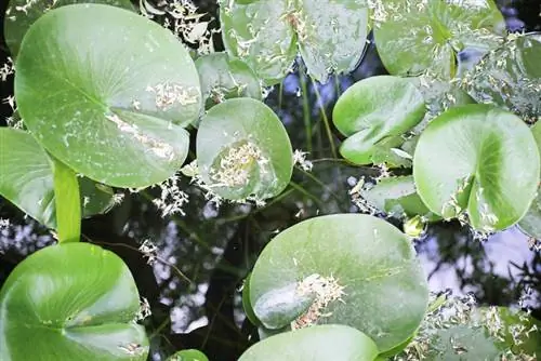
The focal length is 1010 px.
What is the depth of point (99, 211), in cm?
123.1
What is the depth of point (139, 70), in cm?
110.8
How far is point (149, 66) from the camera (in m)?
1.111
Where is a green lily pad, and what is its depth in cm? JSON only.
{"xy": [108, 93], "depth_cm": 110.2}
